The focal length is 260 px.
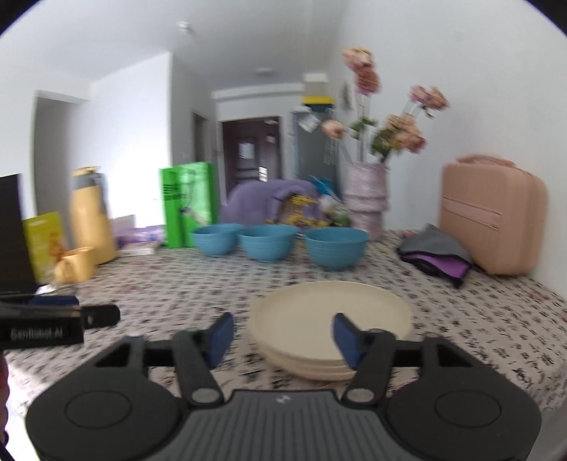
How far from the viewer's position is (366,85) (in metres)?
0.531

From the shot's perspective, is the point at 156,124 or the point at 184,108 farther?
the point at 184,108

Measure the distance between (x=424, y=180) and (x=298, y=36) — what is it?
266.5 cm

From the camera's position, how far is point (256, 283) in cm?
52.8

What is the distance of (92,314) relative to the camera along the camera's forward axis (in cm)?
14.4

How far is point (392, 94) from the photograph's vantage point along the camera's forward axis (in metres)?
1.211

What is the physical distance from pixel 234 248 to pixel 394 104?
1.209m

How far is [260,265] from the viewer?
2.069ft

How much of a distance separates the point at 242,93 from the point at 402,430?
17.306 ft

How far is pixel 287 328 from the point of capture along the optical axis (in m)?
0.360

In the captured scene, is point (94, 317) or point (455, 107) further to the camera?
point (455, 107)

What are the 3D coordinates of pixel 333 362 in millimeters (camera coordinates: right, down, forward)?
(45, 99, 228)

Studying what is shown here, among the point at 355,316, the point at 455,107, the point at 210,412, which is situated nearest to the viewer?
the point at 210,412

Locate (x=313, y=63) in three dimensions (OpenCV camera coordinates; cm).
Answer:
(41.1, -271.3, 297.3)

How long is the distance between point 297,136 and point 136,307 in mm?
3218

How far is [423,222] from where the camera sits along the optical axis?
3.555 feet

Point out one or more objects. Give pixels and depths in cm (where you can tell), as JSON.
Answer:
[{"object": "patterned tablecloth", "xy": [478, 318], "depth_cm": 32.2}, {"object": "cream plates", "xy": [329, 318]}]

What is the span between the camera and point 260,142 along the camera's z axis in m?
4.855
